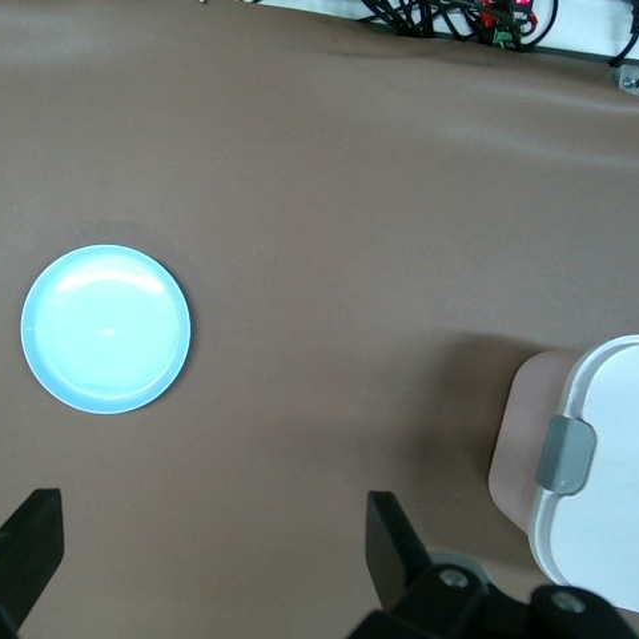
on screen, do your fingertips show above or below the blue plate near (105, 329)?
below
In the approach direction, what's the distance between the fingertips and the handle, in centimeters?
26.6 centimeters
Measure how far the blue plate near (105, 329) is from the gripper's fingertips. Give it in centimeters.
44.0 centimeters
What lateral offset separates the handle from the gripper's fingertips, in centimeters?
right by 28.3 centimeters
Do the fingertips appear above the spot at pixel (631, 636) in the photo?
yes
